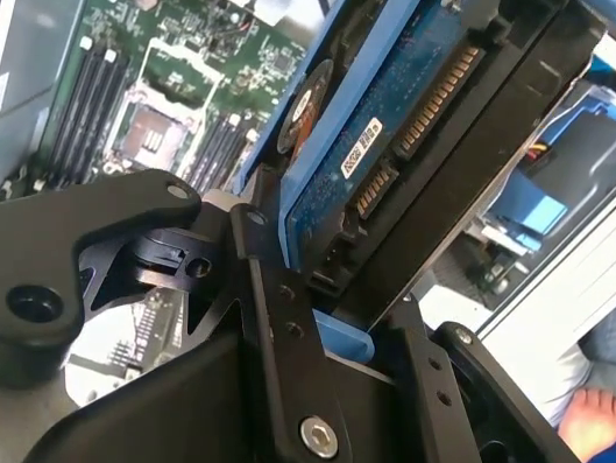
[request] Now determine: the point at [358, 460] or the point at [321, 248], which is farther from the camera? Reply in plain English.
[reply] The point at [321, 248] is deeper.
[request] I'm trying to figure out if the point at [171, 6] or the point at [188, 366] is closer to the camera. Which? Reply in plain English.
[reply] The point at [188, 366] sits closer.
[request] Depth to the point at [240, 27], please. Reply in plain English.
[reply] About 39.5 centimeters.
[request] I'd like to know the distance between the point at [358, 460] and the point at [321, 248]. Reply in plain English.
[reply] The distance is about 4.6 centimeters.
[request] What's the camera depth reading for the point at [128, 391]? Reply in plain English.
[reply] Close to 6.7 centimeters.
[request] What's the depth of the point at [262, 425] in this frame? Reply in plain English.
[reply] Close to 6.7 centimeters.
